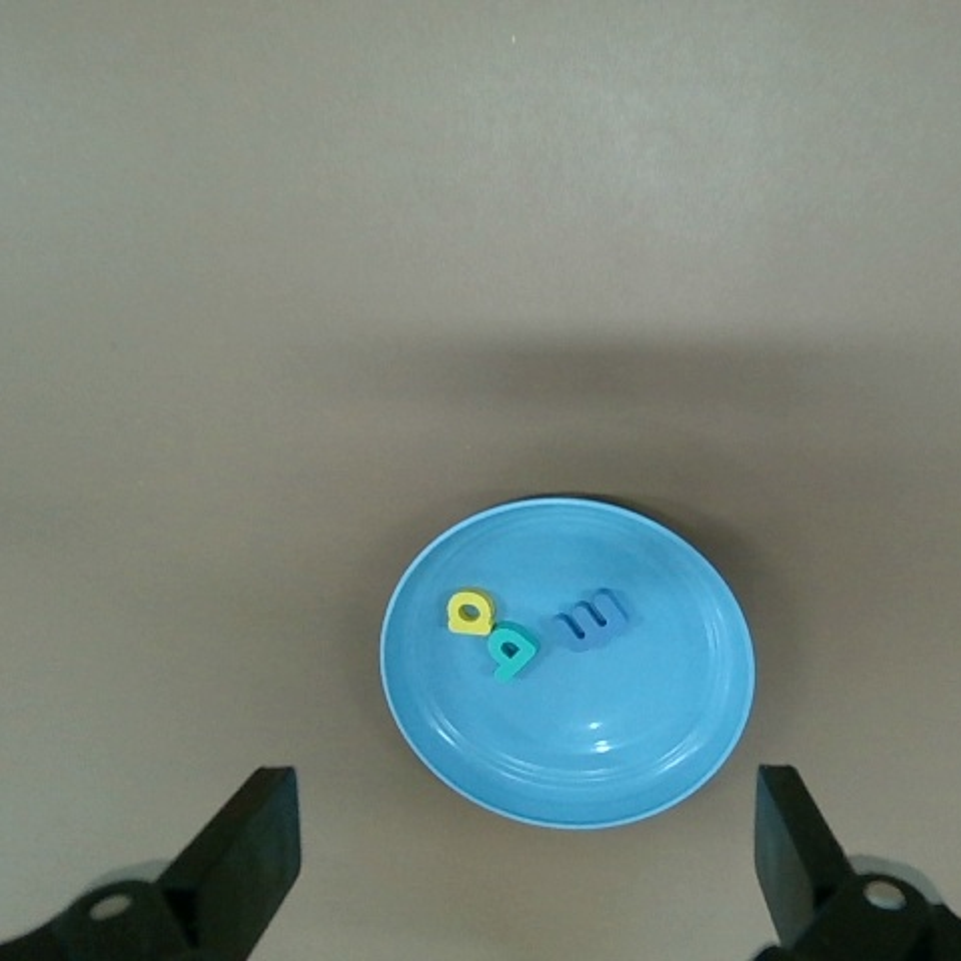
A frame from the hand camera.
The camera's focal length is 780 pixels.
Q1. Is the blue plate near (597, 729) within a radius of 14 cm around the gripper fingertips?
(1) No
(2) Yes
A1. (1) No

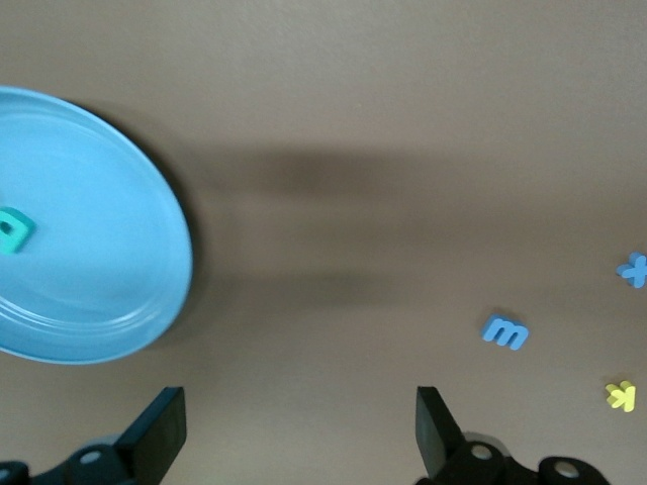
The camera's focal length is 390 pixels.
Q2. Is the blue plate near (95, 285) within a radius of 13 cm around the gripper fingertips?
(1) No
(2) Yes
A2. (1) No

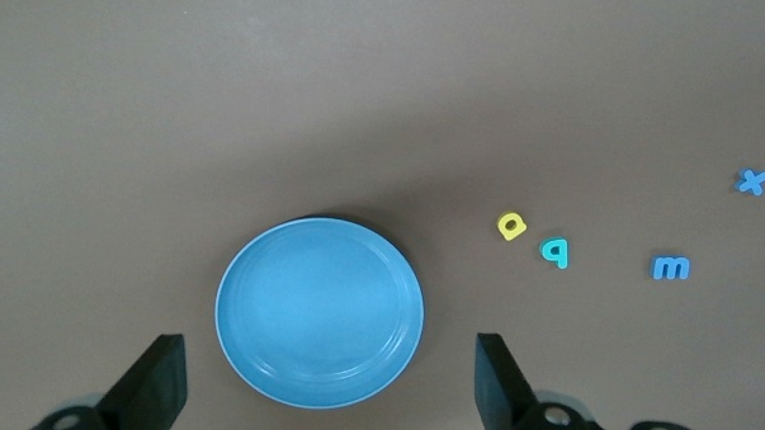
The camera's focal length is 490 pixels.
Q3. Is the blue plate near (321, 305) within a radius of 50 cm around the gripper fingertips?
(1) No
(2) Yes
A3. (2) Yes

